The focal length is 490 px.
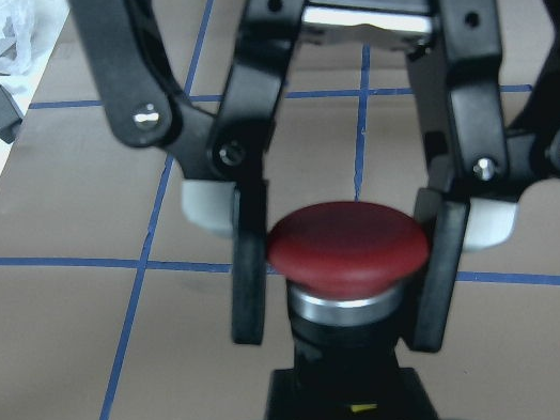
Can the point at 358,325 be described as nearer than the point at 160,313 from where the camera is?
Yes

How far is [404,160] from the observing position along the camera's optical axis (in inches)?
21.97

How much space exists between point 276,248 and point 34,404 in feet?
1.663

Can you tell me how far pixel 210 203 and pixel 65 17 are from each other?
2.886ft

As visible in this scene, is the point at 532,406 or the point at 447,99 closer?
the point at 447,99

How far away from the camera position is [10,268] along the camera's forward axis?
0.602 m

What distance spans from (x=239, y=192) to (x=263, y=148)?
0.012 metres

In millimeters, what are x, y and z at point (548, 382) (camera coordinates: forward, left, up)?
(426, -240, -154)

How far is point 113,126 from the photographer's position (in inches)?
4.23

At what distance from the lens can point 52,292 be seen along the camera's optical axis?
57.6cm

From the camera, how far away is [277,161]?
0.594 m

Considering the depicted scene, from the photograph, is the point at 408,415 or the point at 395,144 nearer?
the point at 408,415

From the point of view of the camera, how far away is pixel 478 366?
1.459ft

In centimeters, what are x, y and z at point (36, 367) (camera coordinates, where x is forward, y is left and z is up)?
(53.7, 25.9, -16.8)

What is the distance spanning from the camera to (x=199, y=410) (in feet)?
1.571

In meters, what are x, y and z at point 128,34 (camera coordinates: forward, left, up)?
(0.104, 0.031, 0.036)

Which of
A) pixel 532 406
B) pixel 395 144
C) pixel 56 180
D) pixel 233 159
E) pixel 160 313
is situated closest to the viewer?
pixel 233 159

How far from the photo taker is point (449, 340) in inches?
18.13

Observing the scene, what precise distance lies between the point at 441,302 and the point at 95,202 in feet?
1.865

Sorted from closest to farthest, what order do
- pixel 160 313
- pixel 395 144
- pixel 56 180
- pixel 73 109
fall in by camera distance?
pixel 160 313 < pixel 395 144 < pixel 56 180 < pixel 73 109

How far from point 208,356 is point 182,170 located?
421 millimetres

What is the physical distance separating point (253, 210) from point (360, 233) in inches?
1.11

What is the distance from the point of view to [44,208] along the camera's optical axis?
63.4 centimetres
